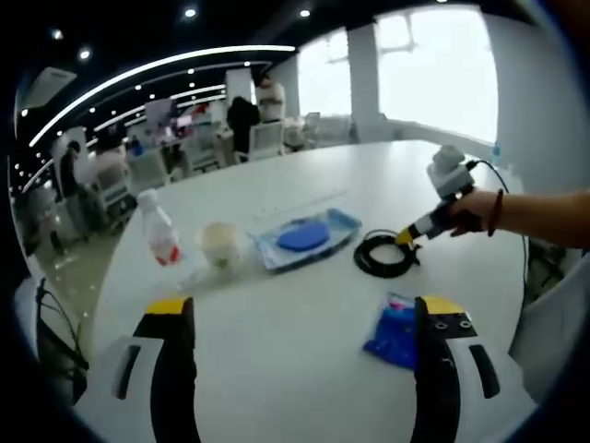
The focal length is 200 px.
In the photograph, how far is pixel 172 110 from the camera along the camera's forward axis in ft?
7.345

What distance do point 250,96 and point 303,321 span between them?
588.0cm

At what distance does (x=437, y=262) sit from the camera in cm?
29.3

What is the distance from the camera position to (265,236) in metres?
0.387

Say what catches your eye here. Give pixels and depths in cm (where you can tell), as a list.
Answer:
- small crumpled blue plastic packet (396, 332): 17.9 cm
- red label (172, 253): 24.1 cm
- large white round table (304, 323): 22.9 cm
- pale translucent cup (220, 245): 26.1 cm
- coiled black cable (385, 255)

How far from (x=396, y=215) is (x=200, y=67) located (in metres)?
5.457

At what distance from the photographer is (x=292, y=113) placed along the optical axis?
442.7cm

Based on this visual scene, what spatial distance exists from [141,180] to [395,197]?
8.296 ft

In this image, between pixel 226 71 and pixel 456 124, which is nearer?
pixel 456 124

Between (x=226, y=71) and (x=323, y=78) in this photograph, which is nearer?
(x=323, y=78)

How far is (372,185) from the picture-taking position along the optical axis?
610mm

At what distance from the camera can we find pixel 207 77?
424.6cm

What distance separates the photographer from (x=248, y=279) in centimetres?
30.2

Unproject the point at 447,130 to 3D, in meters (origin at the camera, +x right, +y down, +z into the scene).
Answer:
(1.664, -0.983, 1.623)

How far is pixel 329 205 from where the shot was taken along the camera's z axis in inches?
20.00

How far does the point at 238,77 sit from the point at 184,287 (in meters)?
5.902

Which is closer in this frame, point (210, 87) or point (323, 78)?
point (323, 78)

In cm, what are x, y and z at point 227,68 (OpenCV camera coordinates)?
(-213.4, -418.1, 406.9)
